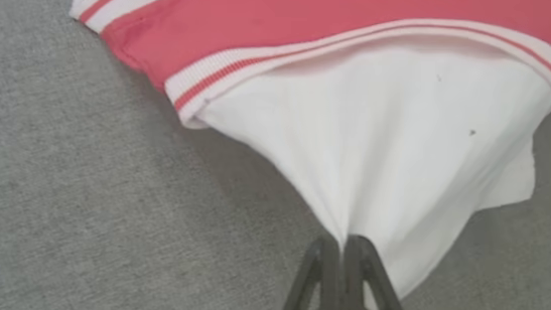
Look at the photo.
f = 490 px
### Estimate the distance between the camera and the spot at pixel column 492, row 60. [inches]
6.5

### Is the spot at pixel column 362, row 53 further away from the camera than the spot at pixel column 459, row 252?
no

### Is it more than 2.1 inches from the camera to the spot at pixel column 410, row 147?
yes

